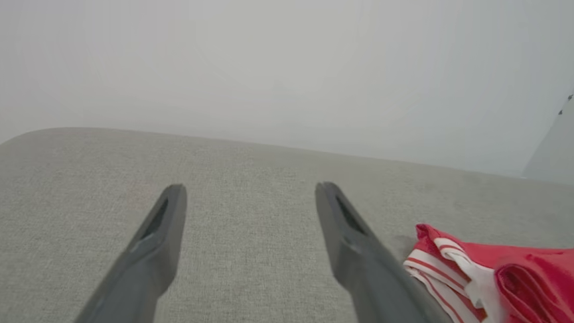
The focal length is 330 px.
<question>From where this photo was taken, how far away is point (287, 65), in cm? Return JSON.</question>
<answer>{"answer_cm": 60.6}</answer>
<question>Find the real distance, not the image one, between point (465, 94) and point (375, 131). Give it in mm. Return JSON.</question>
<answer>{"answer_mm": 191}</answer>
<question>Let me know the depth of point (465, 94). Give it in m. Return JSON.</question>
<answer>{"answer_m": 0.692}</answer>
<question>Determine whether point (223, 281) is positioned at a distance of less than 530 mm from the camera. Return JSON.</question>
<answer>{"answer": true}</answer>
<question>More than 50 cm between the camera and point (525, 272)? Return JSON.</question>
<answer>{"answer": false}</answer>
